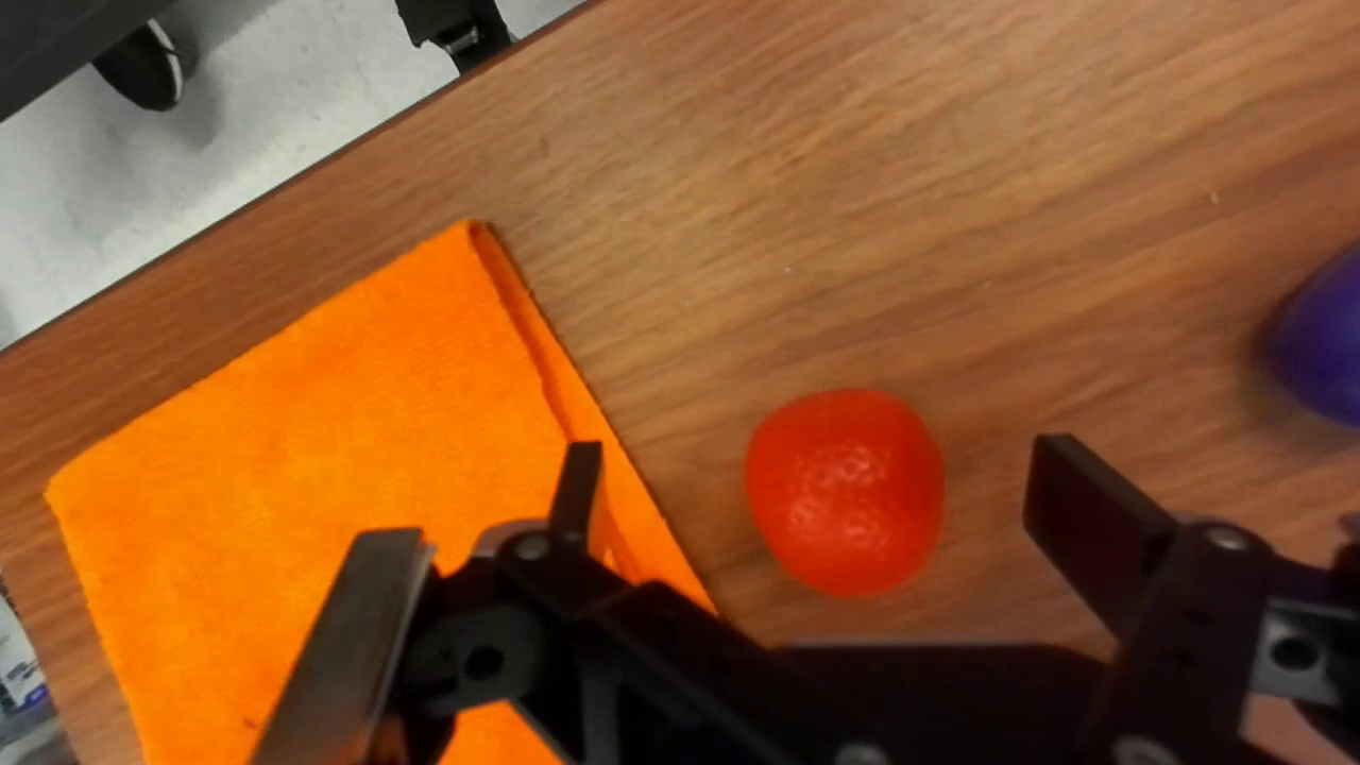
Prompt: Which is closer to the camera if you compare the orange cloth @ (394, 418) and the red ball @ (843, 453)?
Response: red ball

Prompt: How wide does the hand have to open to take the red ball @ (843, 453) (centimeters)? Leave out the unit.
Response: 4.1

